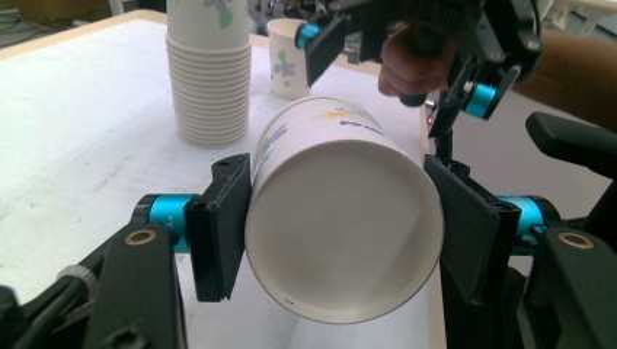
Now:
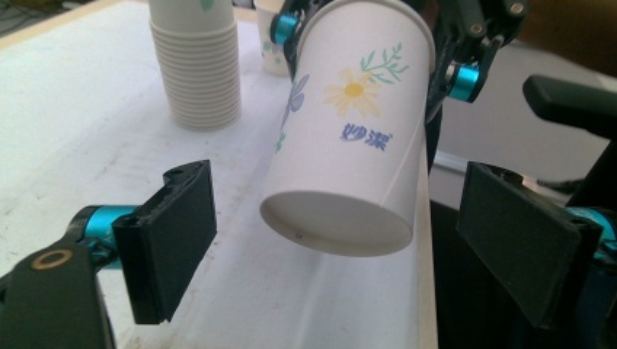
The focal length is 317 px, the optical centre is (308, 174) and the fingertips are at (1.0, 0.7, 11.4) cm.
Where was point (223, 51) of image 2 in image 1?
[236, 69]
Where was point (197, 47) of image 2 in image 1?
[211, 63]
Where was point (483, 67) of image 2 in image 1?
[500, 89]
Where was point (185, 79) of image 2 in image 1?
[196, 94]
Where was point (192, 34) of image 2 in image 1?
[208, 50]
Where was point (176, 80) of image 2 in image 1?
[187, 95]
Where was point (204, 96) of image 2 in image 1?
[213, 113]
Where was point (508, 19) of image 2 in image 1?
[525, 53]
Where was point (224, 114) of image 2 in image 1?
[232, 132]
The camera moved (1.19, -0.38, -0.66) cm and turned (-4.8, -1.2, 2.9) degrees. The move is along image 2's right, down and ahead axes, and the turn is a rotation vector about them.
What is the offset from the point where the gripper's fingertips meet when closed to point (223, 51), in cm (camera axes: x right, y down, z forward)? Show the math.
Match in image 1: (236, 69)
Lens distortion: small
With the camera's turn undone = (236, 69) rotated by (4.8, 1.2, -2.9) degrees = (235, 43)
Shift in x = 235 - 223 = 12 px
Pixels from centre = 235 - 308 = -73 px
Depth = (focal length * move right - pixels from centre * move ahead) / shift = (317 * 1.19 - (-73) * (-0.66)) / 12 = (377.23 - 48.18) / 12 = 329.05 / 12 = 27.4 cm
Right of the camera = (x - centre x) * depth / focal length = (223 - 308) * 27.4 / 317 = -7.3 cm
Down from the camera = (y - centre y) * depth / focal length = (51 - 174) * 27.4 / 317 = -10.6 cm
Offset = (right, down, depth) - fingertips = (-7.3, -10.6, 27.4) - (1.0, 0.7, 11.4) = (-8.3, -11.3, 16.0) cm
If I closed now, would that point be between the fingertips? no
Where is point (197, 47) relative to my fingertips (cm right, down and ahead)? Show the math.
Match in image 1: (211, 63)
Lens distortion: small
With the camera's turn undone = (211, 63) rotated by (4.8, 1.2, -2.9) degrees = (209, 38)
Shift in x = 209 - 197 = 12 px
Pixels from centre = 209 - 308 = -99 px
Depth = (focal length * move right - pixels from centre * move ahead) / shift = (317 * 1.19 - (-99) * (-0.66)) / 12 = (377.23 - 65.34) / 12 = 311.89 / 12 = 26.0 cm
Right of the camera = (x - centre x) * depth / focal length = (197 - 308) * 26.0 / 317 = -9.1 cm
Down from the camera = (y - centre y) * depth / focal length = (47 - 174) * 26.0 / 317 = -10.4 cm
Offset = (right, down, depth) - fingertips = (-9.1, -10.4, 26.0) - (1.0, 0.7, 11.4) = (-10.1, -11.1, 14.6) cm
If I closed now, would that point be between the fingertips? no
